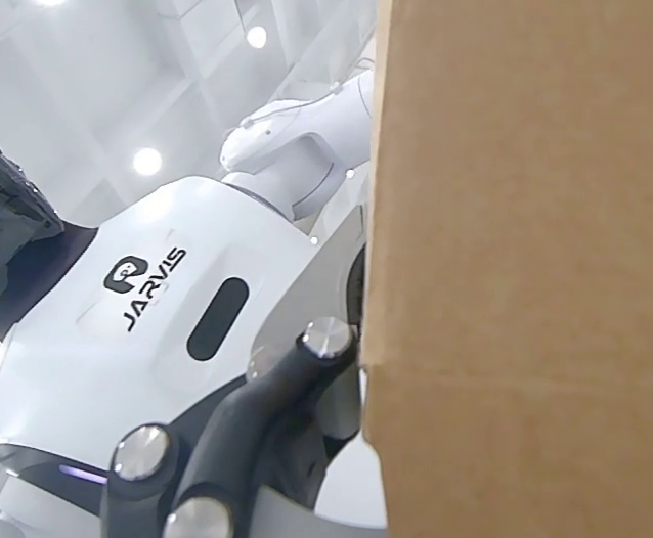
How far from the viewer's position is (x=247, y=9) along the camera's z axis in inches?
189.55

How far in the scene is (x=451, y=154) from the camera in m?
0.065

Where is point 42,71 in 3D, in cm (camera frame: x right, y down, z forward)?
(-216.8, -150.6, 386.8)

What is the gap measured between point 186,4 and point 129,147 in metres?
1.366

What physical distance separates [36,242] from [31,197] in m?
0.047

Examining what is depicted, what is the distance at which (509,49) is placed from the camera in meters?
0.069

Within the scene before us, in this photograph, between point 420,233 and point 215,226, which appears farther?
point 215,226

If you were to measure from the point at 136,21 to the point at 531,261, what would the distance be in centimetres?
498.7

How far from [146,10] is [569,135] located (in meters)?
5.023

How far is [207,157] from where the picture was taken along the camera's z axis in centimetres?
499.8

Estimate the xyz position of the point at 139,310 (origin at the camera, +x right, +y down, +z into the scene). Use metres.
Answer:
(-0.134, 0.029, 0.389)

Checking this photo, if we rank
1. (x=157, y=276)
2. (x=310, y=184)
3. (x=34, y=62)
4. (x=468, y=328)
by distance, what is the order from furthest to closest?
(x=34, y=62) > (x=310, y=184) > (x=157, y=276) > (x=468, y=328)

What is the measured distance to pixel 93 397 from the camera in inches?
14.96

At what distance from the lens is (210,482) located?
6.9cm

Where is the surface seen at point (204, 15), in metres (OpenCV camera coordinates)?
(-1.146, -2.325, 4.448)

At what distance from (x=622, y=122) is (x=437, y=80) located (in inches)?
1.09

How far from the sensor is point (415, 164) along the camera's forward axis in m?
0.065

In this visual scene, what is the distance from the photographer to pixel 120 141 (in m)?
4.388

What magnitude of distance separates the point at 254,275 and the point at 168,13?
456.8 cm

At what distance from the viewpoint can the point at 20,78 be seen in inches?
149.14

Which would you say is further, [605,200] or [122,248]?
[122,248]

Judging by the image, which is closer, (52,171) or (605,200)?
(605,200)

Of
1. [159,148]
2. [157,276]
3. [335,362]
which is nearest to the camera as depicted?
[335,362]
